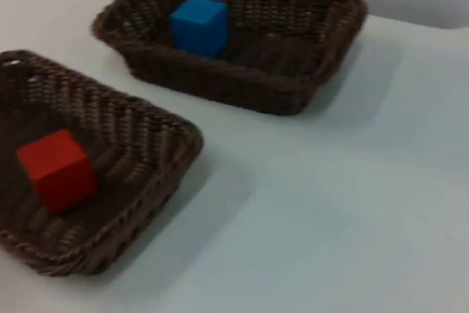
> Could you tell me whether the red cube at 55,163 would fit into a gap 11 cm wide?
Yes.
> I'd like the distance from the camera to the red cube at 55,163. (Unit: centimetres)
47.0 cm.
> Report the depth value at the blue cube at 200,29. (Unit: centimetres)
60.7 cm.
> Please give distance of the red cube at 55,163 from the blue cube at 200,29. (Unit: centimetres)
24.6 cm.
